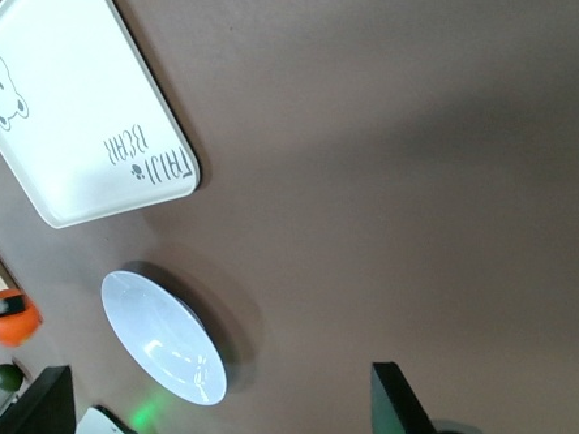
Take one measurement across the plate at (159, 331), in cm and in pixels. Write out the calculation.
Physical size ≈ 21.6 cm
Edge pixels: (109, 275), (221, 399)
Size in the image = √((221 − 109)² + (399 − 275)²) = 167 px
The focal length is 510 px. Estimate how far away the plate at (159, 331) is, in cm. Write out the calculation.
Distance from the camera = focal length × physical size / size in the image = 510 × 21.6 / 167 = 66.0 cm
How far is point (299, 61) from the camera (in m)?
0.372
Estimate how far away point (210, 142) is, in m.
0.470
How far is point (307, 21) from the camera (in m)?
0.352
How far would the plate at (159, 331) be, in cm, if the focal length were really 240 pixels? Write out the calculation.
Distance from the camera = focal length × physical size / size in the image = 240 × 21.6 / 167 = 31.0 cm
